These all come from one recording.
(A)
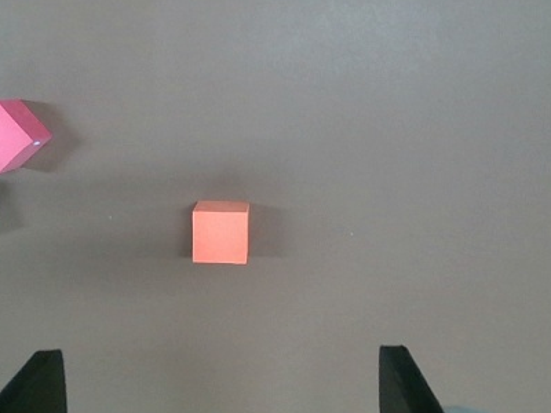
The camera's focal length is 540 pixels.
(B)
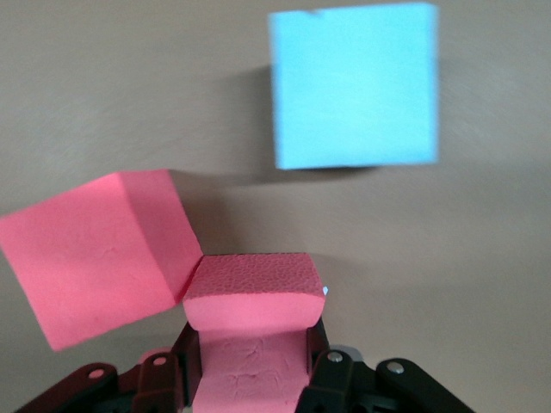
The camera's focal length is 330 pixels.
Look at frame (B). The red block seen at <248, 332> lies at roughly 5.4 inches from the camera.
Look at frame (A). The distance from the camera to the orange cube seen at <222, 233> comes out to 23.7 inches.
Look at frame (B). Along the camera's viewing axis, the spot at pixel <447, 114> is 7.2 inches out.
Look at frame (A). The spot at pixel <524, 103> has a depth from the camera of 24.9 inches.
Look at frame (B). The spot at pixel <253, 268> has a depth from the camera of 6.4 inches.
